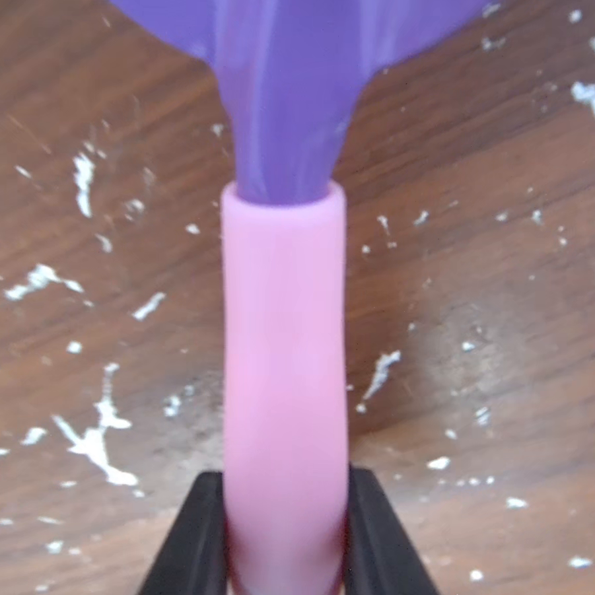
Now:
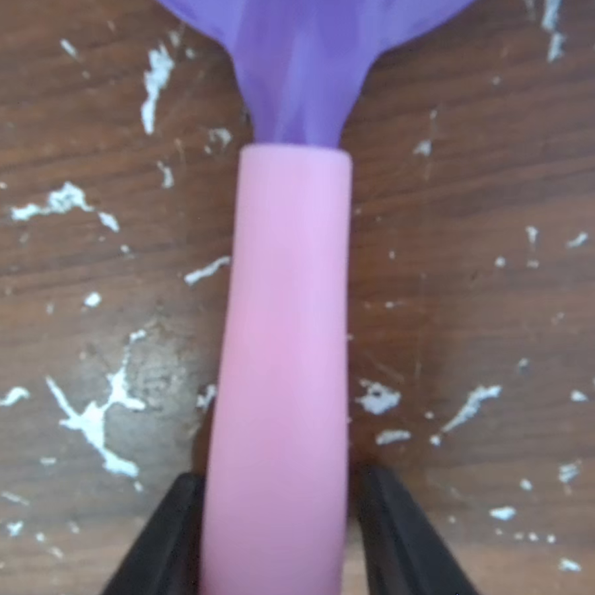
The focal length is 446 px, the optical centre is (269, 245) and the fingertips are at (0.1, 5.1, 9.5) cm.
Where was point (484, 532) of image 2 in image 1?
[429, 484]
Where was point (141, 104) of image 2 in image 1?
[77, 197]
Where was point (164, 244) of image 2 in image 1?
[114, 293]
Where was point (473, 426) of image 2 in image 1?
[388, 390]
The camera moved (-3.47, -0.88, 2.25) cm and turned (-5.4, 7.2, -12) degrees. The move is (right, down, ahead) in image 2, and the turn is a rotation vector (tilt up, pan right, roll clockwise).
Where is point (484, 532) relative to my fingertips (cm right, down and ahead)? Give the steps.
Match in image 1: (429, 484)
Lens distortion: small
Corrected for the turn = (429, 484) rotated by (5.4, -7.2, 12) degrees = (318, 447)
Parallax in x = 318 - 484 = -166 px
Pixels from centre = 318 - 269 = 49 px
Depth = (focal length * move right - pixels from centre * move ahead) / parallax = (446 * (-3.47) - 49 * 2.25) / (-166) = (-1547.62 - 110.25) / (-166) = -1657.87 / (-166) = 10.0 cm
Right of the camera ~ 4.8 cm
Down from the camera ~ 6.0 cm
From the fingertips = (right, down, depth) - fingertips = (4.8, 6.0, 10.0) - (0.1, 5.1, 9.5) = (4.7, 0.9, 0.5) cm
Between the fingers? maybe
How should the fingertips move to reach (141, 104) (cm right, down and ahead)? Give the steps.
Match in image 1: (77, 197)
Lens distortion: small
Corrected for the turn = (77, 197) rotated by (5.4, -7.2, 12) degrees = (23, 101)
Parallax in x = 23 - 141 = -118 px
Pixels from centre = 23 - 269 = -246 px
Depth = (focal length * move right - pixels from centre * move ahead) / parallax = (446 * (-3.47) - (-246) * 2.25) / (-118) = (-1547.62 - (-553.5)) / (-118) = -994.12 / (-118) = 8.4 cm
Right of the camera ~ -2.4 cm
Down from the camera ~ -2.5 cm
From the fingertips = (right, down, depth) - fingertips = (-2.4, -2.5, 8.4) - (0.1, 5.1, 9.5) = (-2.5, -7.6, -1.1) cm
Between the fingers? no
